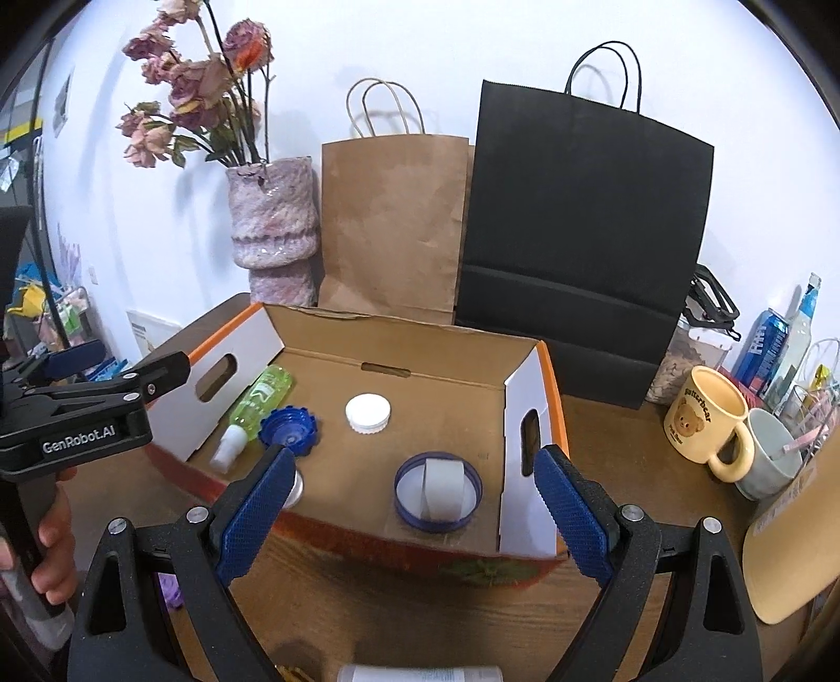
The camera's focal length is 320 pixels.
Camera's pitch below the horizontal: 31°
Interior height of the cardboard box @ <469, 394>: 7 cm
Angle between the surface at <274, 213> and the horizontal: 86°
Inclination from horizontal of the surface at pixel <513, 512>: 69°
